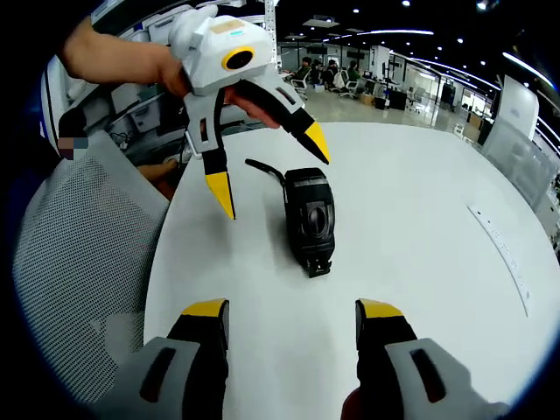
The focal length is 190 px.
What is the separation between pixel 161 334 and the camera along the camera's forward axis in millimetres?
139

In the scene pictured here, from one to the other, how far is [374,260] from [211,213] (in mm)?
239

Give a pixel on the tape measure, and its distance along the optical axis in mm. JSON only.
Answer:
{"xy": [311, 210], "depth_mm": 171}

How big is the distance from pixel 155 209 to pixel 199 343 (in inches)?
11.80

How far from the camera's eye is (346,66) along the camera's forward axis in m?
4.01

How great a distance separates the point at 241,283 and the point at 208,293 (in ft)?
0.13

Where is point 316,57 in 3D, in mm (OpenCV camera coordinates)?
(886, -4698, 4023)

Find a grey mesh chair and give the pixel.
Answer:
[79,262]

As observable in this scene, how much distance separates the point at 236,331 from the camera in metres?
0.15

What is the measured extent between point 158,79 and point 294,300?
289 mm

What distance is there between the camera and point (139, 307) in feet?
0.57

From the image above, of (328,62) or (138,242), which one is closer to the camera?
(138,242)

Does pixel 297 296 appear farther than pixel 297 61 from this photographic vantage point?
No

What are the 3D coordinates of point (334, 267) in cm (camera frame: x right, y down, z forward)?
(5.4, 5.9, 19.7)

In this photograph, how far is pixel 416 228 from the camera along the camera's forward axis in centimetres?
22.4

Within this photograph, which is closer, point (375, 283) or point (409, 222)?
point (375, 283)

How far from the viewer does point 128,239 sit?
0.20 m

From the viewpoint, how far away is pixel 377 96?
3.34 m

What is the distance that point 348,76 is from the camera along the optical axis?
3.70 metres
